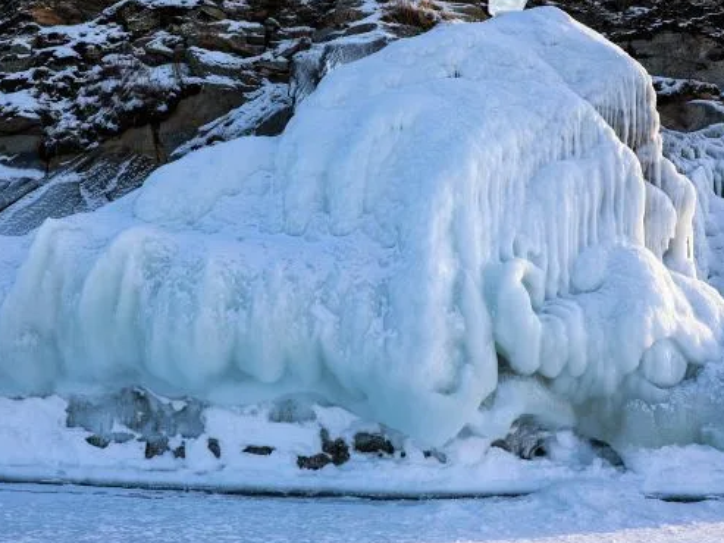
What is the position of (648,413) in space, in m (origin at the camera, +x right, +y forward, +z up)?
(2.50, 8.25, -1.24)

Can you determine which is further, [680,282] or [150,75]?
[150,75]

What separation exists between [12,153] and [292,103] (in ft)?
16.4

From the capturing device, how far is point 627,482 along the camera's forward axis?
26.3ft

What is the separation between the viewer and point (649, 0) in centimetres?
2089

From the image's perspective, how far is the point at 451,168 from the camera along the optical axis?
8472 mm

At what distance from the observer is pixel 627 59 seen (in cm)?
1009

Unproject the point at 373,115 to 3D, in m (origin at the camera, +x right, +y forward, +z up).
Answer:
(0.12, 9.20, 1.53)

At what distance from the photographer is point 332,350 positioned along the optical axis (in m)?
8.28

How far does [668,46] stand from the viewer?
18.6 m

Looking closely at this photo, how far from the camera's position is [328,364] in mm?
8379

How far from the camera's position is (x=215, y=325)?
8.47 m

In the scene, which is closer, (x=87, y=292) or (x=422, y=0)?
(x=87, y=292)

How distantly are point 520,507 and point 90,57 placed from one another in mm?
12847

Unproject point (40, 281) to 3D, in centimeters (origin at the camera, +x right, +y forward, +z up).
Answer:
(-302, 903, -9)

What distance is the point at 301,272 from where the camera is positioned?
8.60m

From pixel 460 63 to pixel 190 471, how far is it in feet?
16.2

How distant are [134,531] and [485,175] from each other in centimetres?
425

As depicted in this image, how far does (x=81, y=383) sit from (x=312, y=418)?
2213mm

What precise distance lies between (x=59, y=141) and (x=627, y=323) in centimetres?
1080
